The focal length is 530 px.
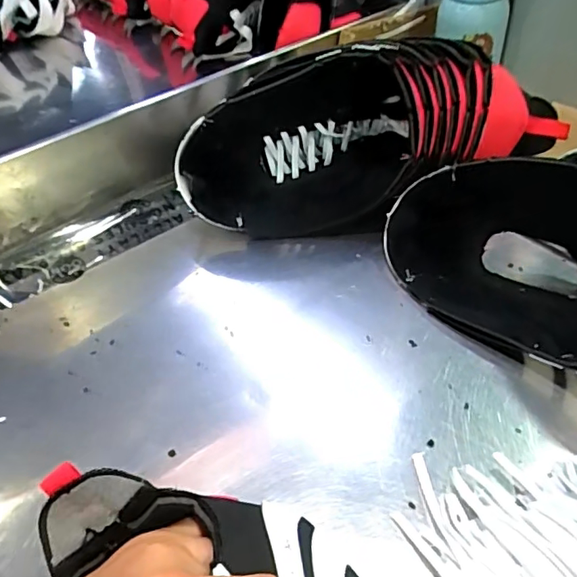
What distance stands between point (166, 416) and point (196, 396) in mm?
26

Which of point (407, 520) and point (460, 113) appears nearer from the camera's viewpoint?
point (407, 520)

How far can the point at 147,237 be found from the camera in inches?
21.93

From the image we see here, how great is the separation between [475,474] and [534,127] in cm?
35.6

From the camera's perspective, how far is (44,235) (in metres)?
0.546

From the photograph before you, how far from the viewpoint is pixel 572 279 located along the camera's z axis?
46.5 cm

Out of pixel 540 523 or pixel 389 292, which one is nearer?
pixel 540 523

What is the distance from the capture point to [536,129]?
513 mm

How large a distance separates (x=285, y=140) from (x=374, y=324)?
21.9 centimetres

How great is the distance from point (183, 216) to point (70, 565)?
39.2cm

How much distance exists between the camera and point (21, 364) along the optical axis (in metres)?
0.449

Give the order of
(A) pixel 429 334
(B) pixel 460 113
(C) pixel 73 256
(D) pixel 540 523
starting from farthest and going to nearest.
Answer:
(C) pixel 73 256
(B) pixel 460 113
(A) pixel 429 334
(D) pixel 540 523

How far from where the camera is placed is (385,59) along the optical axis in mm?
465

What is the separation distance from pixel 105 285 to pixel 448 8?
1.684 ft

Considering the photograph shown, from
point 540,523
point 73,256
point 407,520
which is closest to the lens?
point 540,523

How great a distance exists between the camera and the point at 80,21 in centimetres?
122.6

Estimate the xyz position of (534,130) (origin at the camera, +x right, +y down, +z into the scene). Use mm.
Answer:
(241, -154, 513)

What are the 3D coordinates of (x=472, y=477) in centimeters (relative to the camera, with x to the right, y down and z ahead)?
(11.0, 11.3, 31.7)

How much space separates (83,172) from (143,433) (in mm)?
286

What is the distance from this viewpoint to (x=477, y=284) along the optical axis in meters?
0.440

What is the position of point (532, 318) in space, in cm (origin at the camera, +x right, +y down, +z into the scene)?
(19.1, 2.4, 41.3)

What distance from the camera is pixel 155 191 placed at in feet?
1.922

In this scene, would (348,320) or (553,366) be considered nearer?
(553,366)
